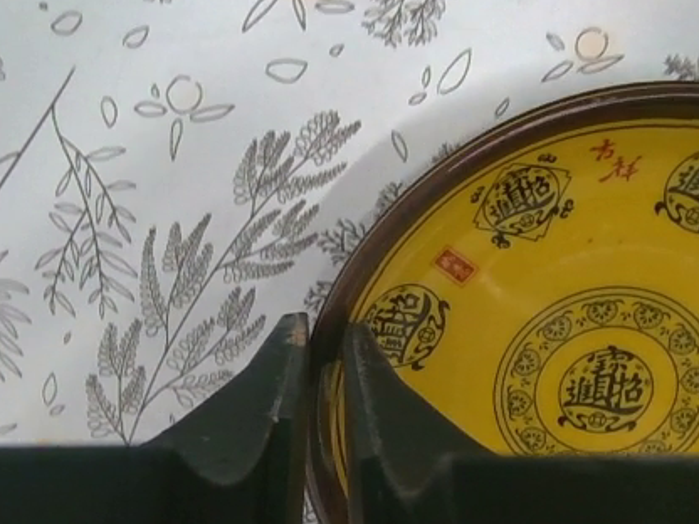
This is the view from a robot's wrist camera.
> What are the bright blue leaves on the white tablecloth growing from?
The leaves on the white surface aren't bright blue; they are drawn in grey outlines.
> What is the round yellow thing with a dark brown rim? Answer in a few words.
A decorated plate or tray
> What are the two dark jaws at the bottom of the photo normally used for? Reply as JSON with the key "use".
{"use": "gripping and picking up objects"}
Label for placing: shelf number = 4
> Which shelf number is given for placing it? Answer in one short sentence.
The shelf number given is 4.
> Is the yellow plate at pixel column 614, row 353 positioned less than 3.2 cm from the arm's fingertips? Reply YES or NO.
NO
